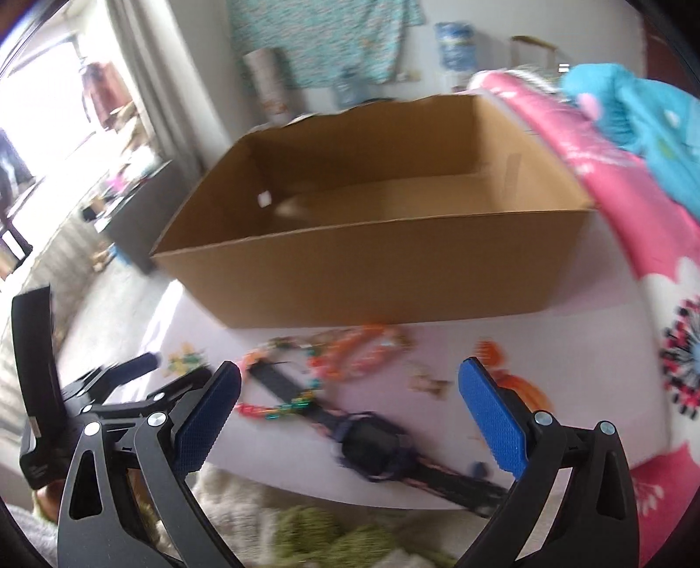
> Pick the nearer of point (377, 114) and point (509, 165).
For point (377, 114) versus point (509, 165), closer to the camera is point (509, 165).
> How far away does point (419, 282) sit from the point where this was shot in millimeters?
Looking through the camera, point (419, 282) is about 165mm away.
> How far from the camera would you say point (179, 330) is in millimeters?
Point (179, 330) has a depth from the camera of 267mm.
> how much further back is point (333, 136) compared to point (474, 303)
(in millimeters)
How much farther point (333, 136) is than point (474, 303) from the camera: 114mm.
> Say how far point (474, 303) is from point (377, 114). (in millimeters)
The distance of point (474, 303) from point (377, 114) is about 240mm.
